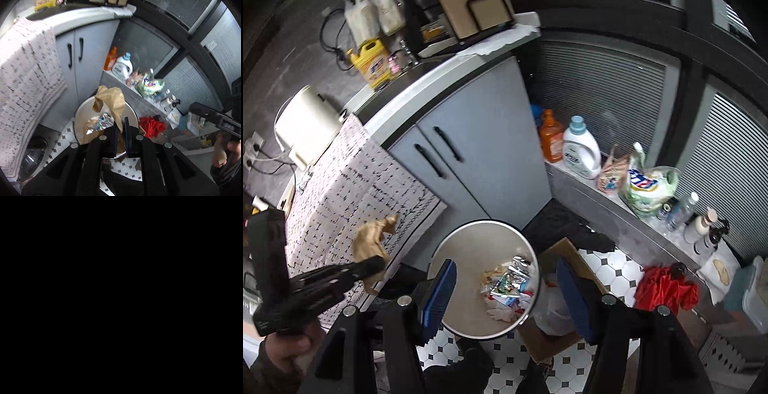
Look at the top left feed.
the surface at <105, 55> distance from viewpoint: 64.8 cm
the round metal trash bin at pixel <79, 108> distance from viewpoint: 30.1 cm
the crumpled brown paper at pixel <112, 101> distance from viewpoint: 10.8 cm
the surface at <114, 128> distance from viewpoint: 9.6 cm
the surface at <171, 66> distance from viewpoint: 61.5 cm
